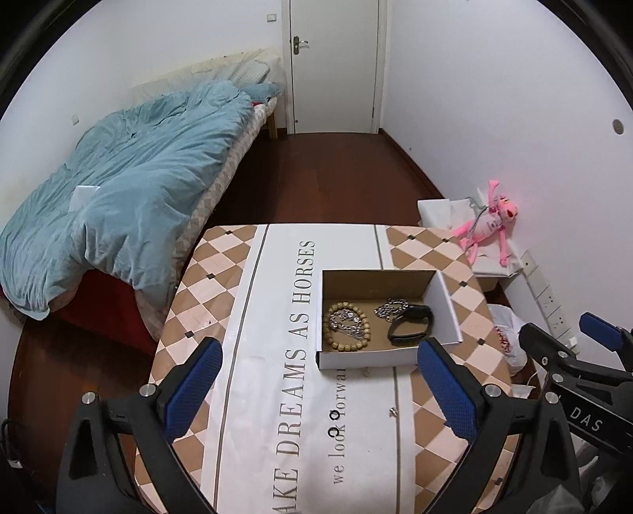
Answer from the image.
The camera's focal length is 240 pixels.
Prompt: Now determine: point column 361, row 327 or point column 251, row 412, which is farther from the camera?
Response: point column 361, row 327

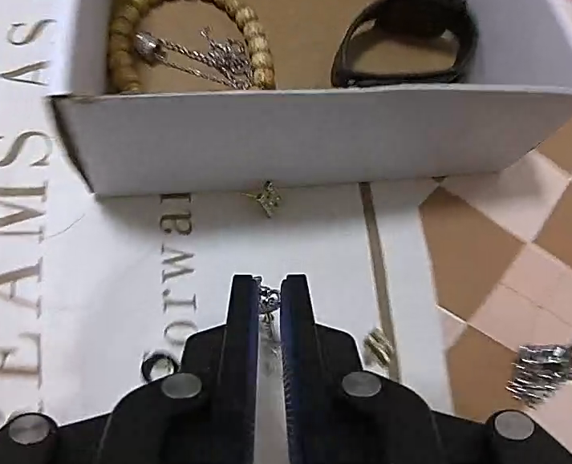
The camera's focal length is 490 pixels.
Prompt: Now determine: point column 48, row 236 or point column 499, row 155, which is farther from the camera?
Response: point column 499, row 155

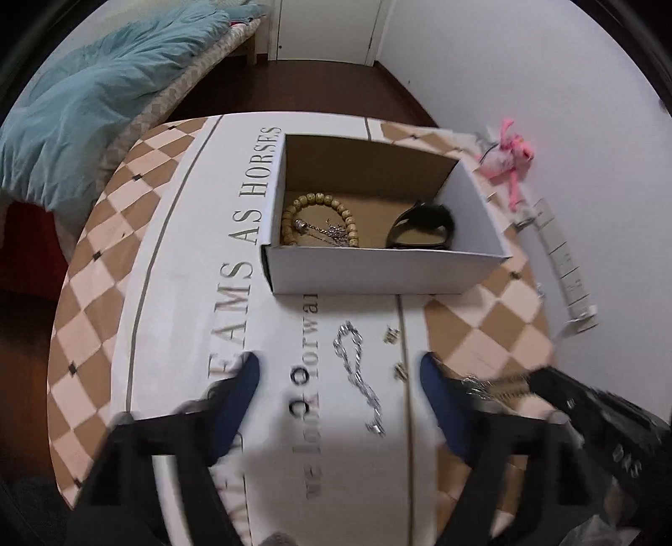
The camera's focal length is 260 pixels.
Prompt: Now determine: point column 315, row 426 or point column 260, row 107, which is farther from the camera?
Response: point column 260, row 107

